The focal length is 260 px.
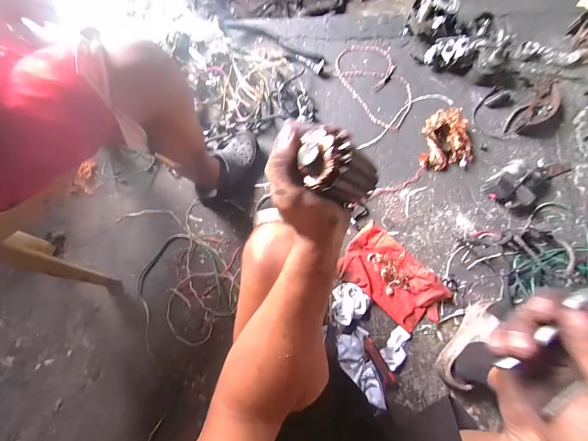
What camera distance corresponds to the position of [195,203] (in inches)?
33.62

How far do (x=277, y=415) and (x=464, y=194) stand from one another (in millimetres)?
836

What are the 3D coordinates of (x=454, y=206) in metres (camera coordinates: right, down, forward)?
(0.506, -0.045, 0.808)

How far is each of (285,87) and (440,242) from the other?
0.731m

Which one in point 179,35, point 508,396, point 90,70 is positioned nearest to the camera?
point 508,396

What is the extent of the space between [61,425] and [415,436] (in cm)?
95.1

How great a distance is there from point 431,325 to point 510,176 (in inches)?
19.21

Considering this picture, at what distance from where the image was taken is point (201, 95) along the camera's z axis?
0.921m

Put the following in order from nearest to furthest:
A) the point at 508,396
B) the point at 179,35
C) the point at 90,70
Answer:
the point at 508,396 < the point at 90,70 < the point at 179,35

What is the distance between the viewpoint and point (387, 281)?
76.8 cm

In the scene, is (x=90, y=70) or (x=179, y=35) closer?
(x=90, y=70)

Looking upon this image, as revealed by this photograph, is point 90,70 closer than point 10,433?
Yes

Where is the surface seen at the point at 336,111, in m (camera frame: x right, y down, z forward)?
(0.150, -0.388, 0.907)

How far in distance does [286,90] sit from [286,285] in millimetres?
827

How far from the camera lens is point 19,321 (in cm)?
76.4

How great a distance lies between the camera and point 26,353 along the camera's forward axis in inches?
29.13

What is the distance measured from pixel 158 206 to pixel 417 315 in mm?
879

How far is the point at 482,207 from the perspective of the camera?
0.803 m

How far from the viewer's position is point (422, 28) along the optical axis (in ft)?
2.787

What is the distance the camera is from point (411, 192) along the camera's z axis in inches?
32.74

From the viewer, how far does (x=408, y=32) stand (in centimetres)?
89.9

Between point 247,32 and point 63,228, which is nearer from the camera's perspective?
point 63,228

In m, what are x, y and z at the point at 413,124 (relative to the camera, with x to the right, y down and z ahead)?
(0.405, -0.326, 0.866)
